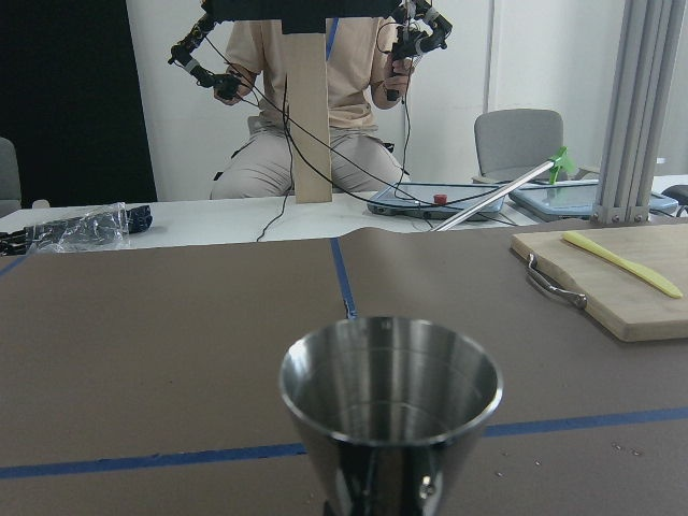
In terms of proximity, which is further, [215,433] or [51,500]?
[215,433]

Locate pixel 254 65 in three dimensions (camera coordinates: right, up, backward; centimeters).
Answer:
(-30.0, 65.2, -166.3)

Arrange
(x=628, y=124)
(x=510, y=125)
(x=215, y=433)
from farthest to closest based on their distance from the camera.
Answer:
1. (x=510, y=125)
2. (x=628, y=124)
3. (x=215, y=433)

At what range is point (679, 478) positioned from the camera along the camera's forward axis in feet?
0.89

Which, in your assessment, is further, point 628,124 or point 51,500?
point 628,124

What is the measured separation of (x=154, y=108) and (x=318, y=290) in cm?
215.8

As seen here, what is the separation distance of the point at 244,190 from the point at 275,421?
3.762 feet

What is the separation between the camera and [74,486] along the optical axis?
0.919 feet

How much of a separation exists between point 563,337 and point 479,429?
24.5cm

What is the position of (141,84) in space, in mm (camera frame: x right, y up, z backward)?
(-937, 815, -2305)

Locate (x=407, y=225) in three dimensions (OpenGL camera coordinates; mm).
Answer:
(135, 76, -1067)

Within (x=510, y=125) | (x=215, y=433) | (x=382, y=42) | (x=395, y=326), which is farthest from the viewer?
(x=510, y=125)

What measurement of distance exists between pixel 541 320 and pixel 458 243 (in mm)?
214

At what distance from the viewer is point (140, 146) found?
2305 mm

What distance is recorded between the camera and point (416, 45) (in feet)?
3.98

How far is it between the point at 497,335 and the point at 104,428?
11.96 inches

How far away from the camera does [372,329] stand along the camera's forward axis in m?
0.27

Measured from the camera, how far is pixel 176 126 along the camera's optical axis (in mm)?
2387

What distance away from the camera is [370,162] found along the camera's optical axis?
1528 mm

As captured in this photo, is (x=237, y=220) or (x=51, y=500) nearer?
(x=51, y=500)

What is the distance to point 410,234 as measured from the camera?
679mm

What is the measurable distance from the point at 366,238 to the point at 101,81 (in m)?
2.02

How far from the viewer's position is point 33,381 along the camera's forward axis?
14.92 inches
